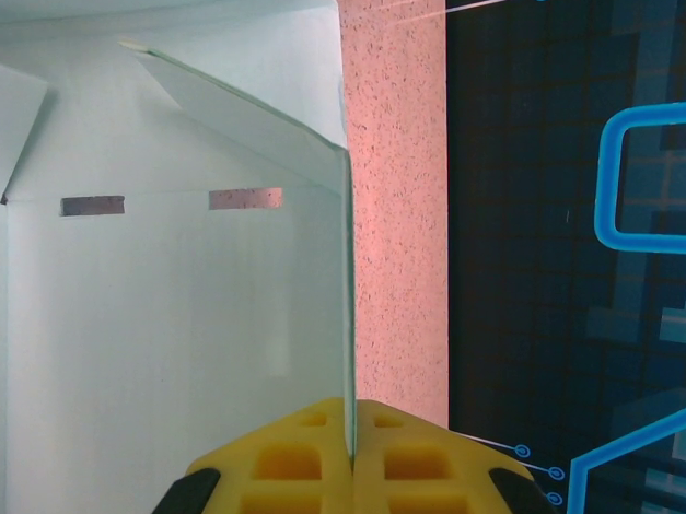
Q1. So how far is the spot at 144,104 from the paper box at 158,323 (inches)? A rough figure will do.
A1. My estimate is 3 inches.

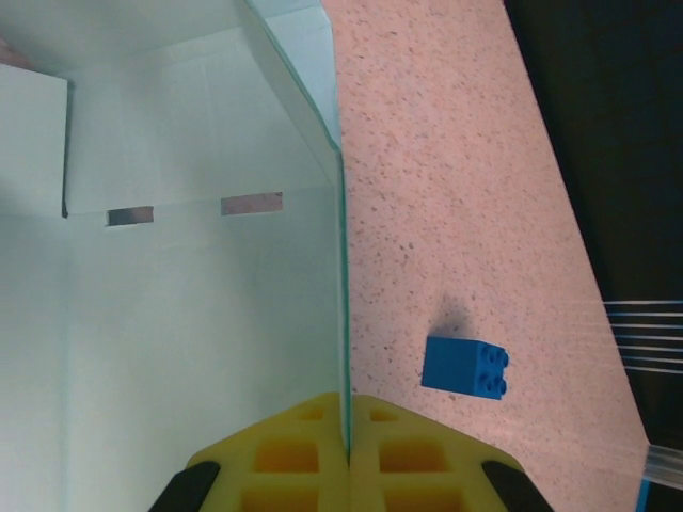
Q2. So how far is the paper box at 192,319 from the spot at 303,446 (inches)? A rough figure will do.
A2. My estimate is 3 inches.

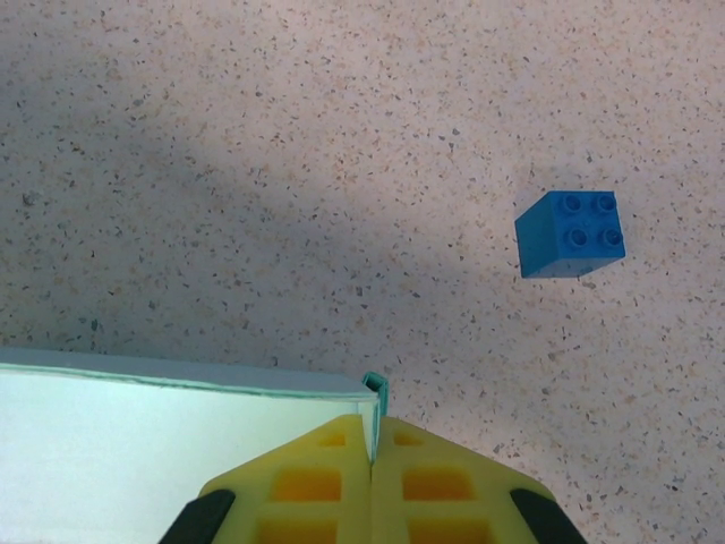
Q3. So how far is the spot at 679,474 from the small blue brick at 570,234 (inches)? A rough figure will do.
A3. My estimate is 5 inches.

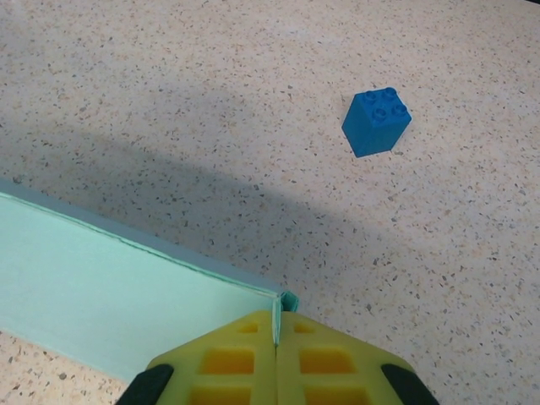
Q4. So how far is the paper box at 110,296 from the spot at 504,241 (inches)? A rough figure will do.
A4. My estimate is 10 inches.

